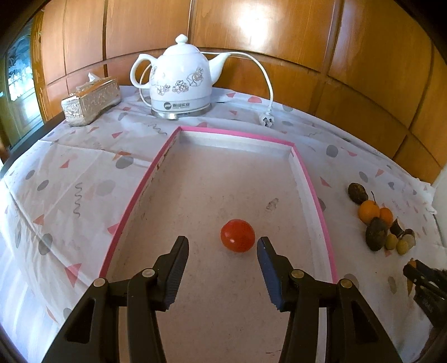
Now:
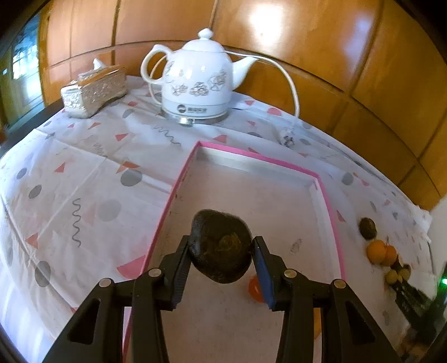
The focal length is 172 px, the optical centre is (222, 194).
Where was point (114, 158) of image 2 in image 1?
[110, 150]
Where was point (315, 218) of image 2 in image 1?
[294, 182]
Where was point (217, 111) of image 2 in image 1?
[199, 104]
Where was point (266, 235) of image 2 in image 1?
[241, 196]
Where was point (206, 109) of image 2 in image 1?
[188, 103]
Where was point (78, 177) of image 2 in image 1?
[80, 168]
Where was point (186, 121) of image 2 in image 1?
[173, 117]
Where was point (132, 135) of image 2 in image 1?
[126, 132]
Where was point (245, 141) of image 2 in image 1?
[225, 125]
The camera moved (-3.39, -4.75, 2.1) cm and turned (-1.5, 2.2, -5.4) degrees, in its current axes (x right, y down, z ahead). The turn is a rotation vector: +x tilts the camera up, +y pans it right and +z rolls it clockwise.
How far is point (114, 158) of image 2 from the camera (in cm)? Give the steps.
Match in image 1: (110, 150)
Lens distortion: too large to triangulate
Estimated depth: about 21.8 cm
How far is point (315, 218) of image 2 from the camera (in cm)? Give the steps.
Match in image 1: (294, 182)
Lens distortion: too large to triangulate
Estimated depth: about 21.1 cm
